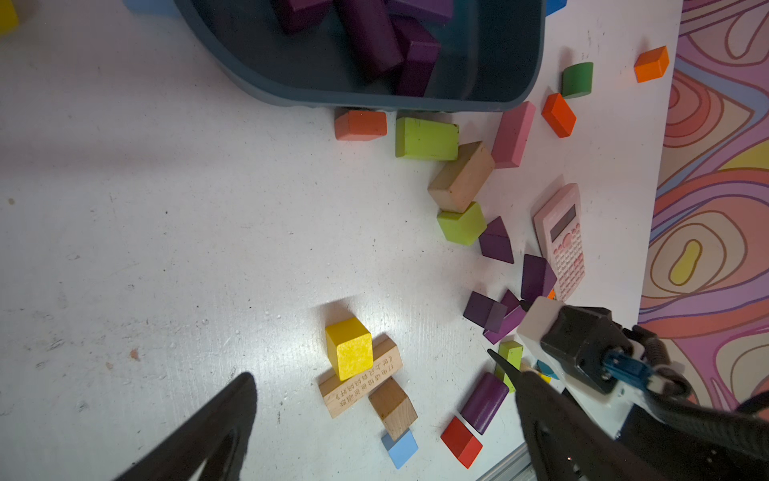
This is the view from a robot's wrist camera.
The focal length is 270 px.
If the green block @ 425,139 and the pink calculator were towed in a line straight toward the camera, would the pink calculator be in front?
no
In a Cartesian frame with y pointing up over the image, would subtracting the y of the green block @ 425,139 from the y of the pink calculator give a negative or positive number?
negative
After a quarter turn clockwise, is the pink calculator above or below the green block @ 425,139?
below
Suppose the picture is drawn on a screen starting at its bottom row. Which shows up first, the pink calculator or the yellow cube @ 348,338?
the yellow cube
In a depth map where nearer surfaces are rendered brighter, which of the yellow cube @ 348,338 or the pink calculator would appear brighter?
the yellow cube
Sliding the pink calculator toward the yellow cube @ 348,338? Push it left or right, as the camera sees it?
left
